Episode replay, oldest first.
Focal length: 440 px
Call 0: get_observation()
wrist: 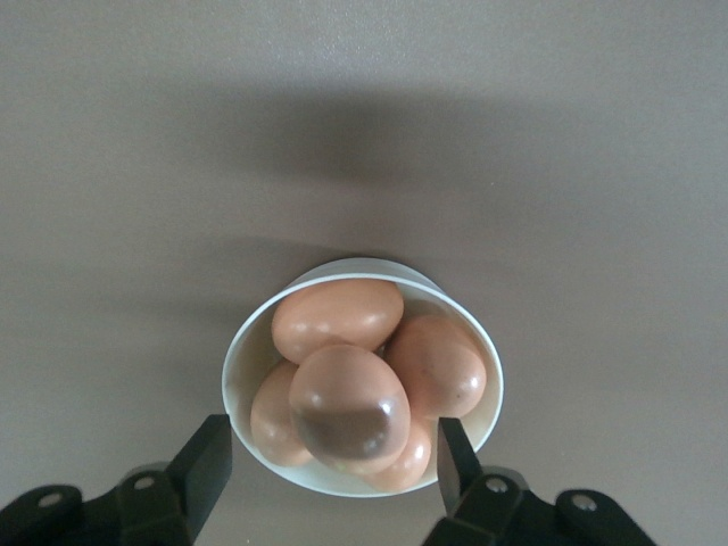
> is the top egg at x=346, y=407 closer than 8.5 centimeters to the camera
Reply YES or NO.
NO
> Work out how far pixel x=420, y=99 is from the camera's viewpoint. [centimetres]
18.0 centimeters
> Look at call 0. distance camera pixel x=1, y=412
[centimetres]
24.6 centimeters
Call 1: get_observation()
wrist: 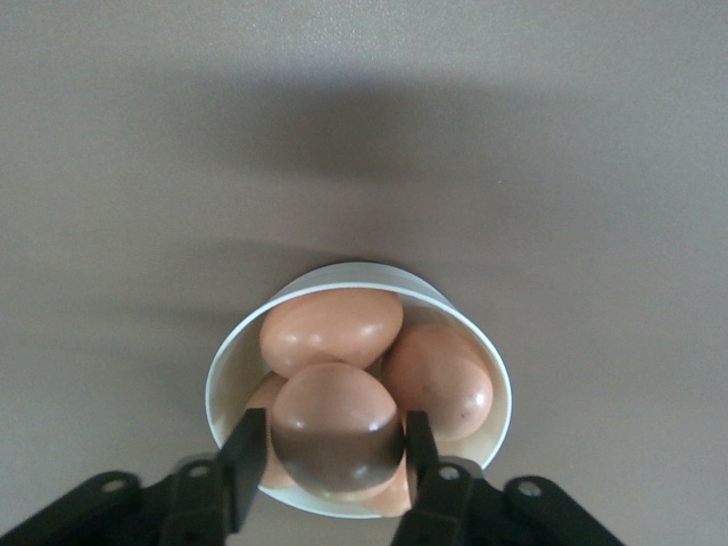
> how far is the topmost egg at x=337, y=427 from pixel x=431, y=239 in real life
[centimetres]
8.9 centimeters
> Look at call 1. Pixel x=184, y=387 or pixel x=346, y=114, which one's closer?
pixel x=346, y=114
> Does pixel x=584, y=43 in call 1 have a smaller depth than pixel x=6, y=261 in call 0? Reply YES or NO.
YES
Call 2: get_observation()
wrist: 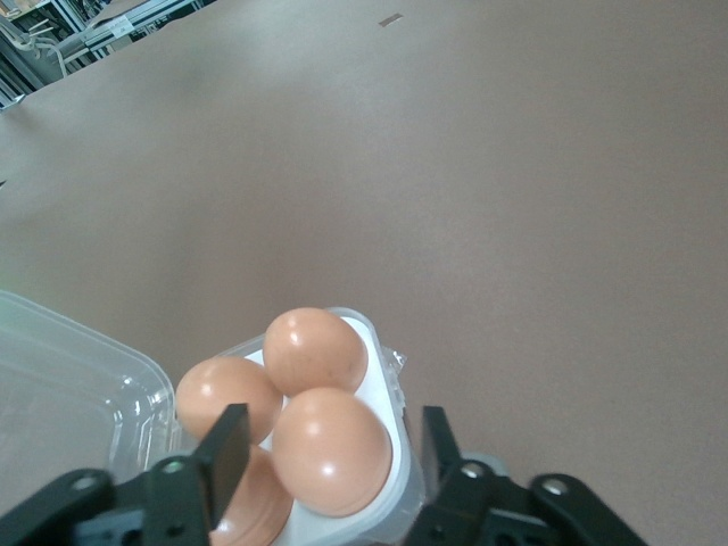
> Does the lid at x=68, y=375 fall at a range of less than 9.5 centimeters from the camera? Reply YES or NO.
NO
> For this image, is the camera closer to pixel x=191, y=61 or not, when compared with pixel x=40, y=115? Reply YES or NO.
YES
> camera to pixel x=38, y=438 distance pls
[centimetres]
20.3 centimeters
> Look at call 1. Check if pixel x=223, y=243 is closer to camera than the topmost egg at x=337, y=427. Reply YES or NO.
NO
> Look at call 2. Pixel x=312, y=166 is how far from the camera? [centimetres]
39.5 centimeters
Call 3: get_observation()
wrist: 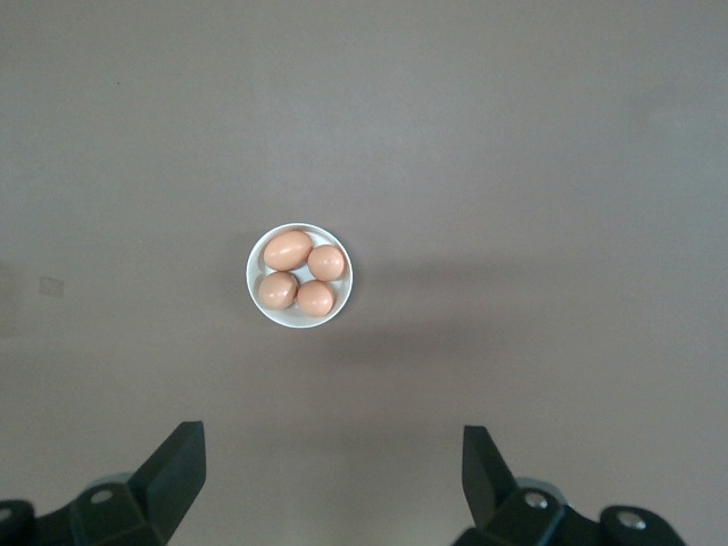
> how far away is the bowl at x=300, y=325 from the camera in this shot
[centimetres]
50.5 centimeters
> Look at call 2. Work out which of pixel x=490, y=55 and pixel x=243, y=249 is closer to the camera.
pixel x=243, y=249
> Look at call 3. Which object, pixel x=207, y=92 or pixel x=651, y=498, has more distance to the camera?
pixel x=651, y=498
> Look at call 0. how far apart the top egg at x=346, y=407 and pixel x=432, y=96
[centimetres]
12.7 centimeters
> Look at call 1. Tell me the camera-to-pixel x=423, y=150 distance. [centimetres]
17.3 centimeters
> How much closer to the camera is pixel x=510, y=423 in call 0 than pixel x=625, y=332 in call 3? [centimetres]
30.1 centimeters
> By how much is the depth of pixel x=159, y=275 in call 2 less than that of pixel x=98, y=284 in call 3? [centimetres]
17.6 centimeters
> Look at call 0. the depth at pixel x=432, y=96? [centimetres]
18.0 centimeters
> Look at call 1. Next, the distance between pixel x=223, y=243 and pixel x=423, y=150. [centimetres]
9.2 centimeters
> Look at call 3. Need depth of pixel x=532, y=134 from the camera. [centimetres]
51.1 centimeters
